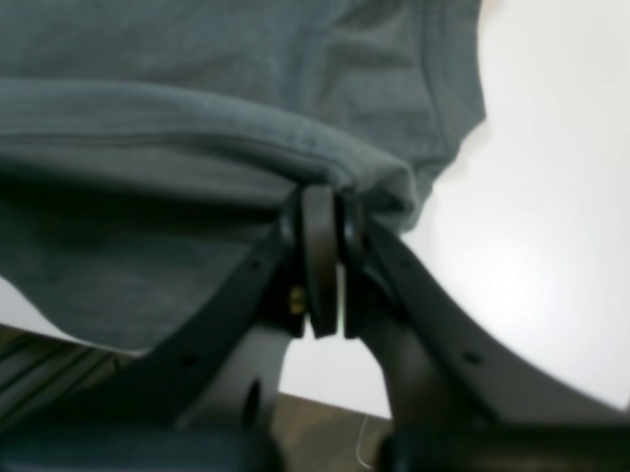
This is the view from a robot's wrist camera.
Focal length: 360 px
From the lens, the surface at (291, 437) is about 40.7 inches away.
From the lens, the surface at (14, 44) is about 6.8 inches away.
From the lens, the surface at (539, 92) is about 7.3 inches away.
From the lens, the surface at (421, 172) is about 6.9 inches away.
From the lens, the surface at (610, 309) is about 8.1 inches away.
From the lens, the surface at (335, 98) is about 6.7 inches away.
